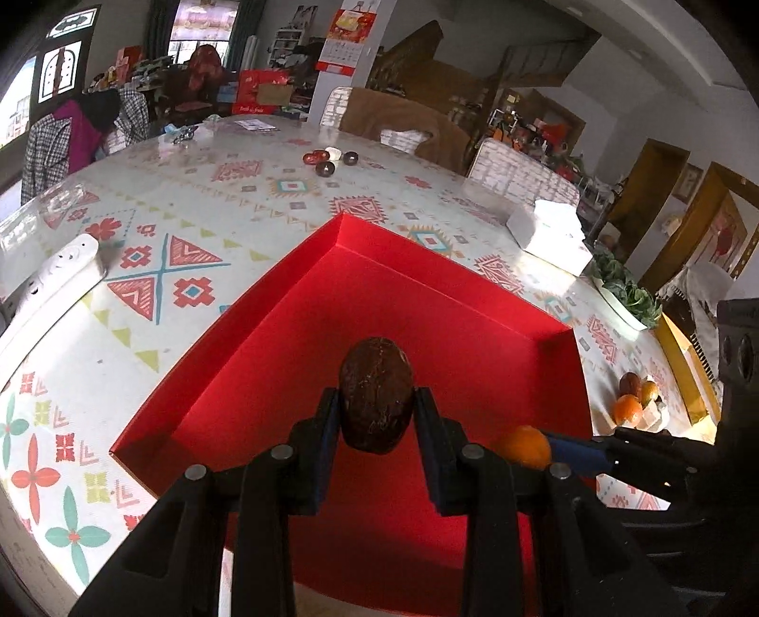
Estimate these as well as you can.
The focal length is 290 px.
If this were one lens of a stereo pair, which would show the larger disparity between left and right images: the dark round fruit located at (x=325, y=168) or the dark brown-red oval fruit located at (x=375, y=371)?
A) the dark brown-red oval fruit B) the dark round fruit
A) the dark brown-red oval fruit

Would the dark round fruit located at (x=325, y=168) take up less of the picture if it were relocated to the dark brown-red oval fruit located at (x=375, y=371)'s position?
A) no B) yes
A) no

